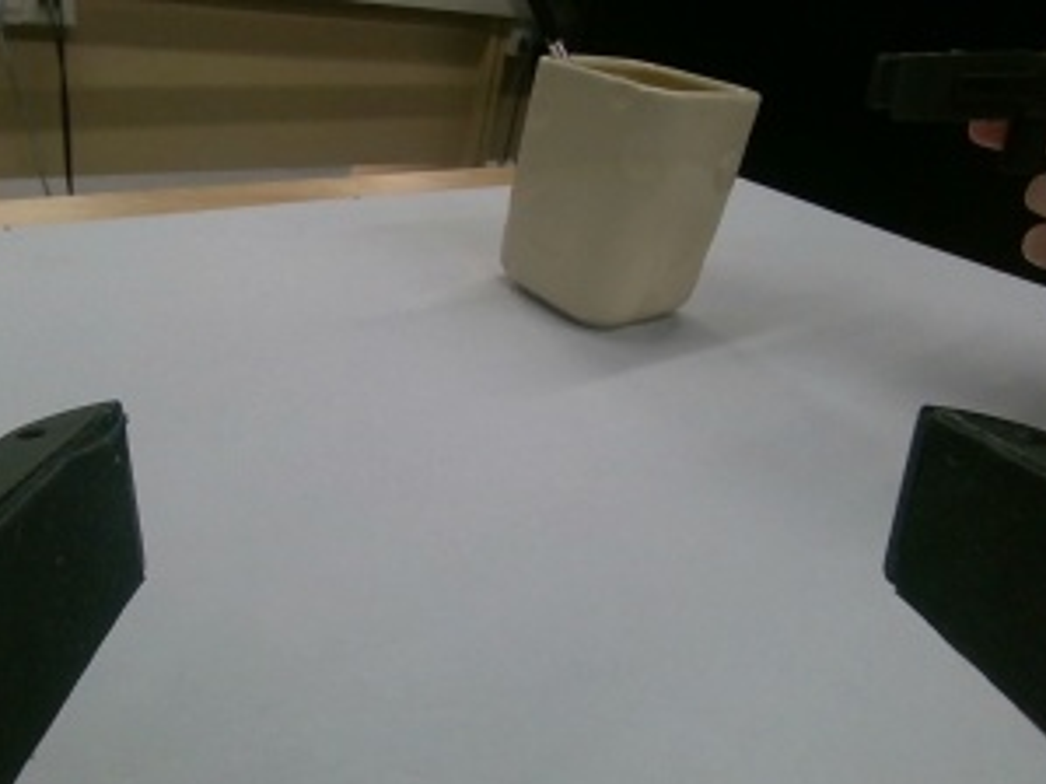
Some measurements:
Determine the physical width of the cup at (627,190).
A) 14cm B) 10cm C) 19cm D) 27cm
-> B
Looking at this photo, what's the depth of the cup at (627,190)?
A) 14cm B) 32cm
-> B
